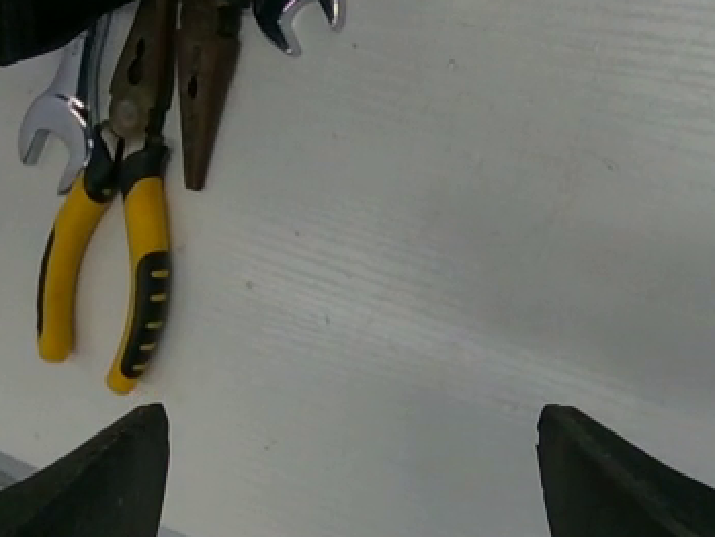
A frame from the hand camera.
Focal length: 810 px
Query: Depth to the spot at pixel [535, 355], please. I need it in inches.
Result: 10.1 inches
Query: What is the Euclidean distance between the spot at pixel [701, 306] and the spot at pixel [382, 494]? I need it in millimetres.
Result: 125 millimetres
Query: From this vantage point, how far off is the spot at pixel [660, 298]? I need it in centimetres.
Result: 24.0 centimetres
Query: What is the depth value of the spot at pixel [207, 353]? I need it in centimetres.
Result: 30.6 centimetres
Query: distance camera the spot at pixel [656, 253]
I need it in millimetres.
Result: 239 millimetres
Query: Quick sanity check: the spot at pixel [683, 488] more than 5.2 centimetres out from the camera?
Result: yes
